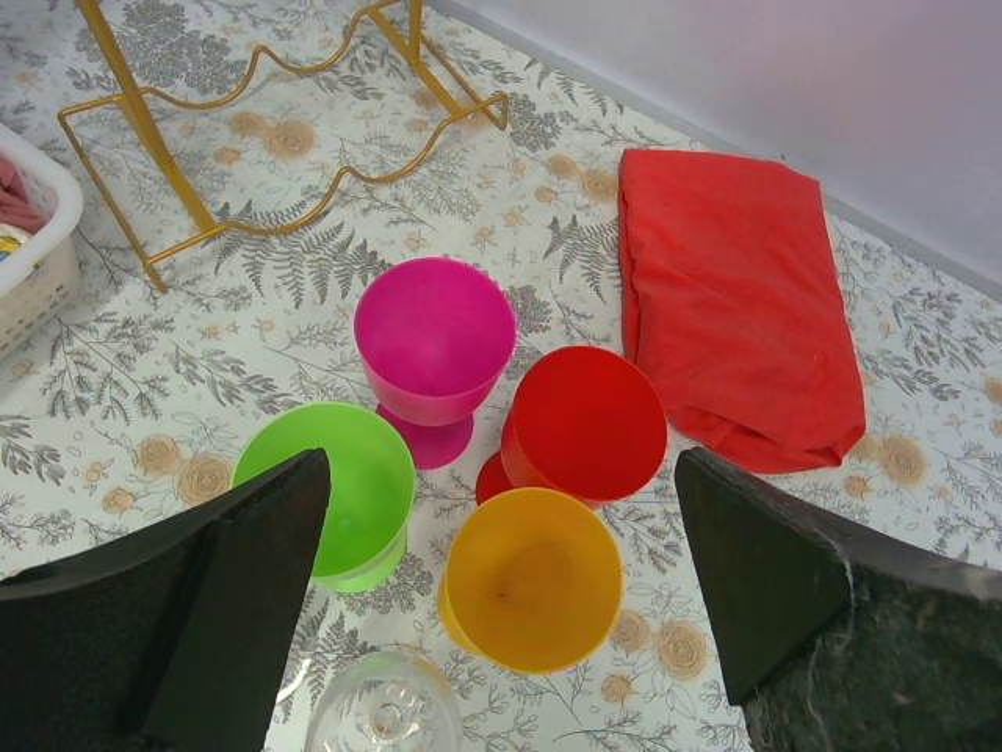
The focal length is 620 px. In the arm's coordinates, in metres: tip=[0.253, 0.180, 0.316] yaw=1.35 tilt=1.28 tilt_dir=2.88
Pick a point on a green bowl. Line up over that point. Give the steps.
Green bowl: at (364, 539)
Where the gripper would land: (460, 548)
Error right in the picture ≈ -0.047 m
Error up in the picture ≈ 0.007 m
Picture right, in the arm's axes = (cos(yaw), sin(yaw)) = (cos(1.35), sin(1.35)) = (0.219, 0.976)
Picture up, in the arm's axes = (-sin(yaw), cos(yaw)) = (-0.976, 0.219)
Move = error right · picture right + error up · picture up = -0.047 · (0.219, 0.976) + 0.007 · (-0.976, 0.219) = (-0.017, -0.044) m
Target = tip + move = (0.253, 0.180) + (-0.017, -0.044) = (0.236, 0.136) m
Length of the move = √((-0.017)² + (-0.044)²) = 0.047 m
Lined up already (within 0.02 m)? 0.047 ≥ 0.02, so no
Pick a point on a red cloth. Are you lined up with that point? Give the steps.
Red cloth: at (736, 329)
Where the gripper would land: (460, 548)
Error right in the picture ≈ 0.229 m
Error up in the picture ≈ 0.198 m
Picture right, in the arm's axes = (cos(yaw), sin(yaw)) = (cos(1.35), sin(1.35)) = (0.219, 0.976)
Picture up, in the arm's axes = (-sin(yaw), cos(yaw)) = (-0.976, 0.219)
Move = error right · picture right + error up · picture up = 0.229 · (0.219, 0.976) + 0.198 · (-0.976, 0.219) = (-0.143, 0.267) m
Target = tip + move = (0.253, 0.180) + (-0.143, 0.267) = (0.110, 0.447) m
Length of the move = √((-0.143)² + 0.267²) = 0.303 m
Lined up (within 0.02 m)? 0.303 ≥ 0.02, so no
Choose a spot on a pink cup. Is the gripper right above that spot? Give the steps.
Pink cup: at (432, 321)
Where the gripper would land: (460, 548)
Error right in the picture ≈ -0.018 m
Error up in the picture ≈ 0.141 m
Picture right, in the arm's axes = (cos(yaw), sin(yaw)) = (cos(1.35), sin(1.35)) = (0.219, 0.976)
Picture up, in the arm's axes = (-sin(yaw), cos(yaw)) = (-0.976, 0.219)
Move = error right · picture right + error up · picture up = -0.018 · (0.219, 0.976) + 0.141 · (-0.976, 0.219) = (-0.142, 0.013) m
Target = tip + move = (0.253, 0.180) + (-0.142, 0.013) = (0.111, 0.193) m
Length of the move = √((-0.142)² + 0.013²) = 0.143 m
Lined up (within 0.02 m)? 0.143 ≥ 0.02, so no
